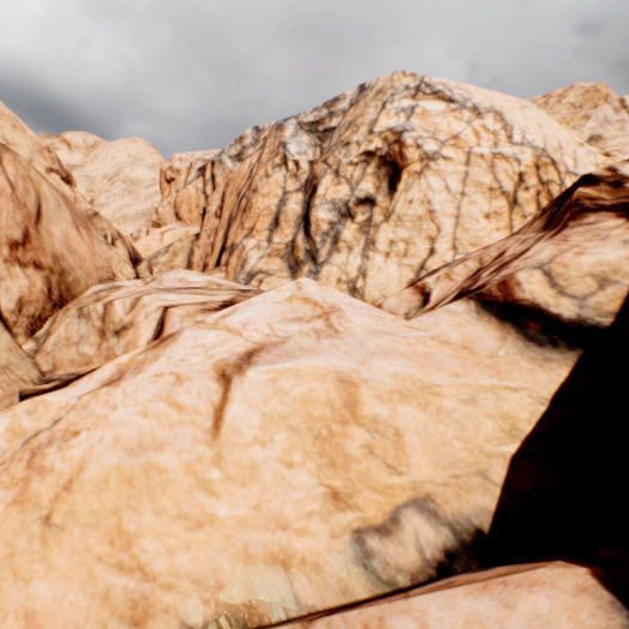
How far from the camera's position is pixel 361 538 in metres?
3.46

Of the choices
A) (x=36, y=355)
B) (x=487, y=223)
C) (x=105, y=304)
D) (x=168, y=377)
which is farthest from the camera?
(x=487, y=223)

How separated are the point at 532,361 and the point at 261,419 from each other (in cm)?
337

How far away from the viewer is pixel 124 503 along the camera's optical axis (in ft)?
11.9

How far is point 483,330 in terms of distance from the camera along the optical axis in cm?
526

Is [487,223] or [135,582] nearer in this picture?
[135,582]

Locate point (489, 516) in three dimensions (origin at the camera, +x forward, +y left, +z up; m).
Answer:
(3.58, -1.65, -1.92)

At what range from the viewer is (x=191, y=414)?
412 centimetres

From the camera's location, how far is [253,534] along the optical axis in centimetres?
348

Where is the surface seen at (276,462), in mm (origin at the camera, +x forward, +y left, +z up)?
(3860, 393, -1531)

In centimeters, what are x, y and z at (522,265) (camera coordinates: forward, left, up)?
(538, -285, 65)

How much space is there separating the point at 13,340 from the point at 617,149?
3712cm

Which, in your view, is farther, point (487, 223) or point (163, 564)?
point (487, 223)

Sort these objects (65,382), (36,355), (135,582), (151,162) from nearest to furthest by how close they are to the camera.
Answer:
(135,582), (65,382), (36,355), (151,162)

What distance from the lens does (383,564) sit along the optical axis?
3.34m

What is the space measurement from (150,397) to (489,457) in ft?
12.2

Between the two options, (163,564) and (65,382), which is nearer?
(163,564)

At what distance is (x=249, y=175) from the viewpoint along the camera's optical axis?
2283 cm

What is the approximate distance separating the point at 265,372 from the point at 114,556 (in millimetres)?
2276

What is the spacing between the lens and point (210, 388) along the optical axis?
4.28 m

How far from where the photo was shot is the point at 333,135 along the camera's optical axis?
20.7 meters

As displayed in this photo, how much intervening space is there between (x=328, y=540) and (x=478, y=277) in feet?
16.4

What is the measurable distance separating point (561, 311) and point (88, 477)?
575 centimetres
